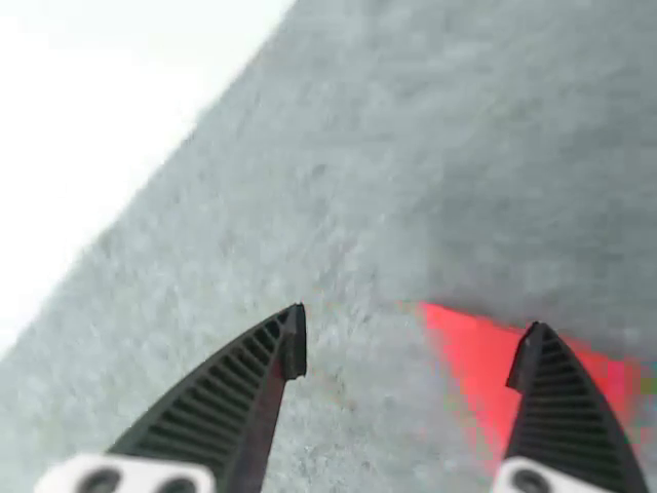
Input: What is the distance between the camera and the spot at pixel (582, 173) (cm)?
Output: 15.2
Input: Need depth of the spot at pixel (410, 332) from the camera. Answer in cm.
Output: 17.7
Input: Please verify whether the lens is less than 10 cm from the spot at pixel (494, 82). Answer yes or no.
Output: No
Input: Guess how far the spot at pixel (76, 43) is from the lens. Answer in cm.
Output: 30.9
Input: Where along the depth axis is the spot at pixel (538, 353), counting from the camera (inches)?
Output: 4.2
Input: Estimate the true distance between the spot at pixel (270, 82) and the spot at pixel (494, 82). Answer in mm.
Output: 131
